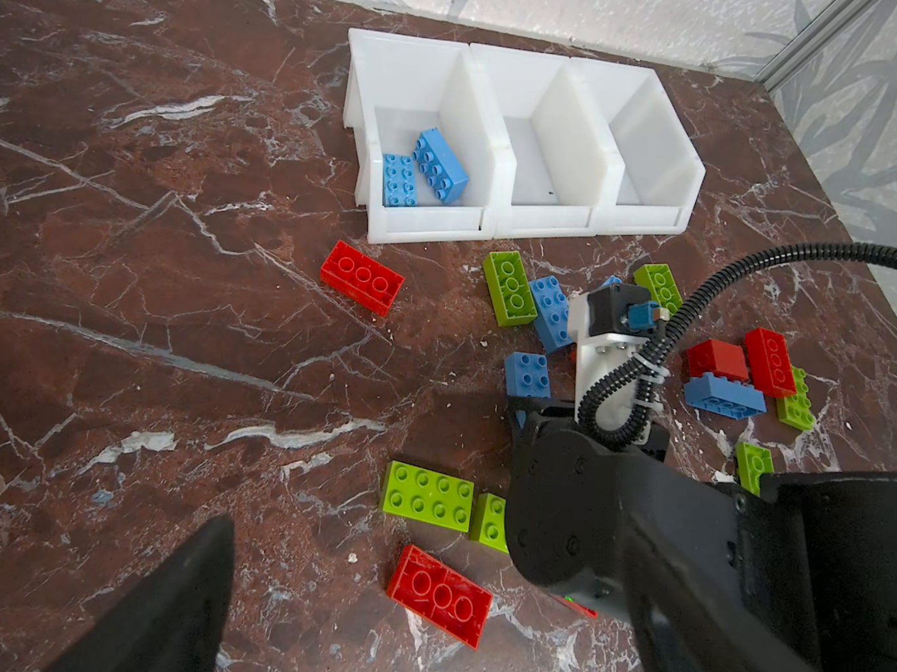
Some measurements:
Prompt: If paint floods the photo upward from the bottom, does the blue lego at x=711, y=394 stay clear of it longer than the green lego at x=425, y=496?
Response: yes

Prompt: After mirroring the image top-to-bottom, on which side of the gripper, left or right, would the blue lego at x=711, y=394 sit?
Response: right

Prompt: A horizontal scan of the image sees the blue lego at x=711, y=394 before the red cube lego at x=430, y=588. At which edge, right or left, does the scan finish?
Response: left

